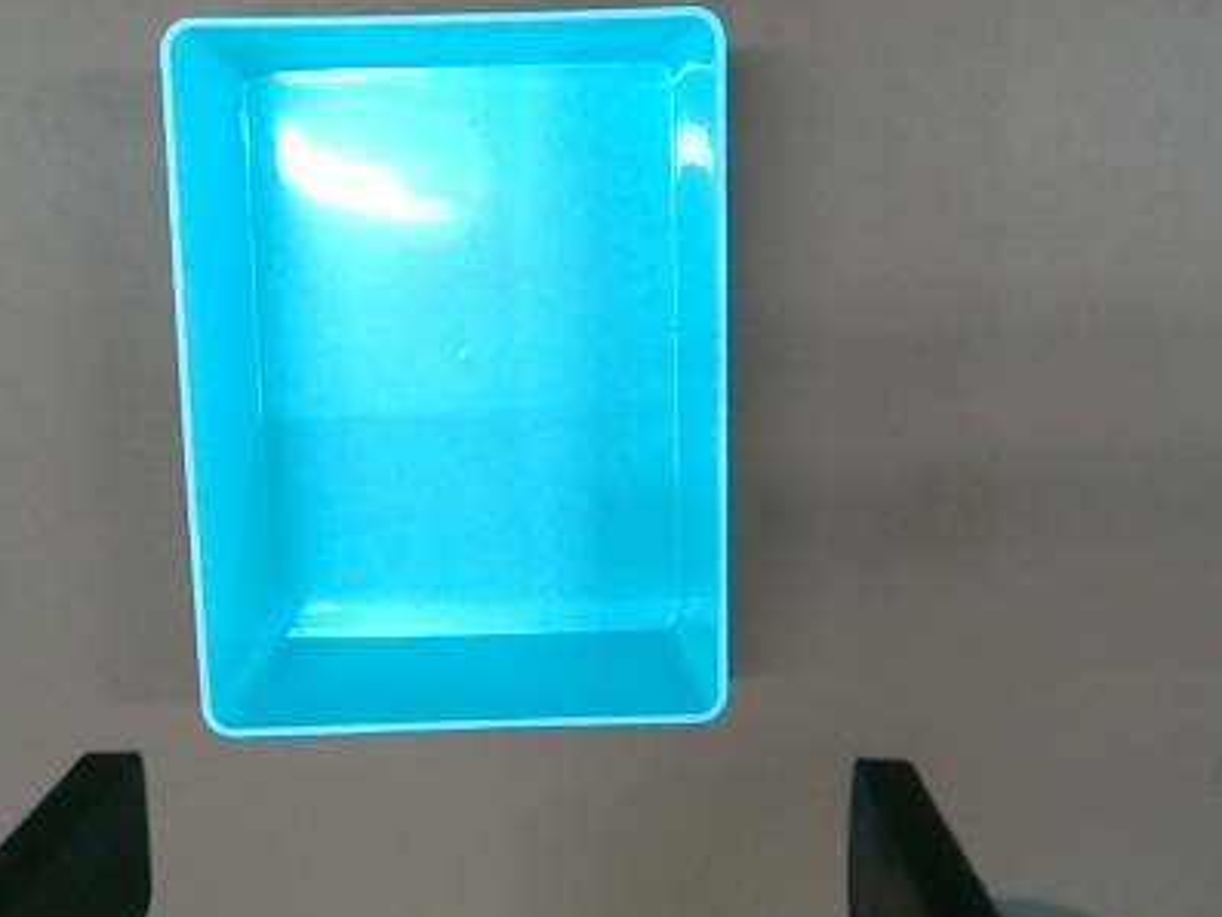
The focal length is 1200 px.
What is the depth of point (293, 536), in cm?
63.5
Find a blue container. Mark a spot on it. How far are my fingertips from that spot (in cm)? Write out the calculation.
Where the fingertips would meet: at (498, 827), depth: about 16.4 cm
Blue container: at (450, 223), depth: about 61.7 cm
Forward = object depth - fingertip depth = 61.7 - 16.4 = 45.3 cm
Right of the fingertips: about -5.3 cm
Down from the fingertips: about -14.1 cm
Distance = sqrt(forward^2 + right^2 + down^2) = sqrt(45.3^2 + (-5.3)^2 + (-14.1)^2) = 47.7 cm
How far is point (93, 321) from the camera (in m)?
0.62
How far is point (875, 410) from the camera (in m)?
0.64
